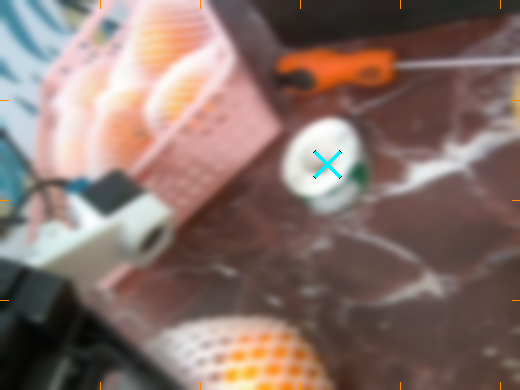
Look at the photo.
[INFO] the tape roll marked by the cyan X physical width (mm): 51
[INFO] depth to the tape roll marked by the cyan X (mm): 233
